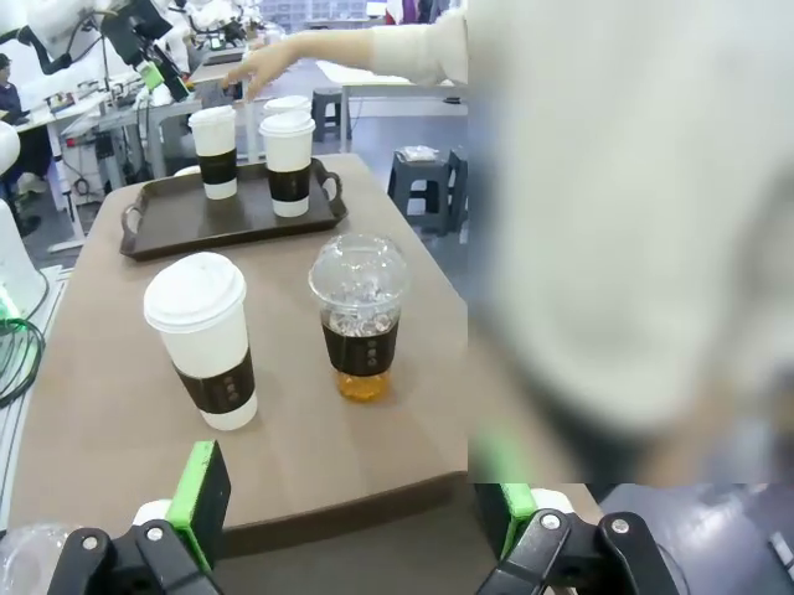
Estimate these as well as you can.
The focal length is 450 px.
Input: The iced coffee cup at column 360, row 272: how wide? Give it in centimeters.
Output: 7.1 cm
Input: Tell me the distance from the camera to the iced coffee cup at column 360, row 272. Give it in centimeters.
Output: 37.1 cm
